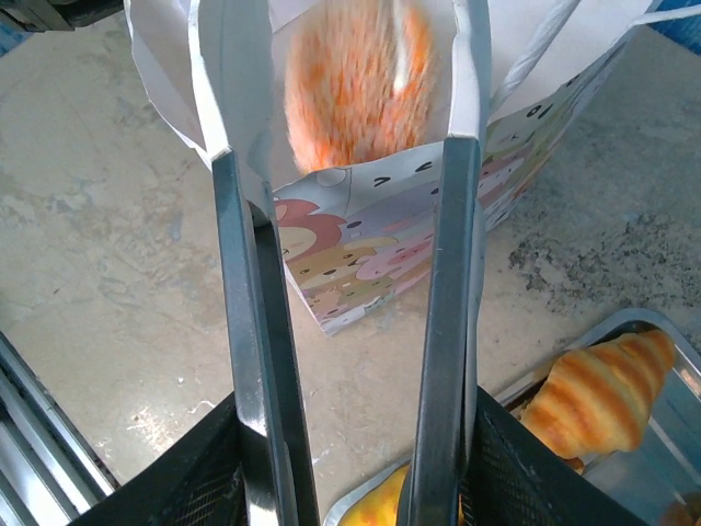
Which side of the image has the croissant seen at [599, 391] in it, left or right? right
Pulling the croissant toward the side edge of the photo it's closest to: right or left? right
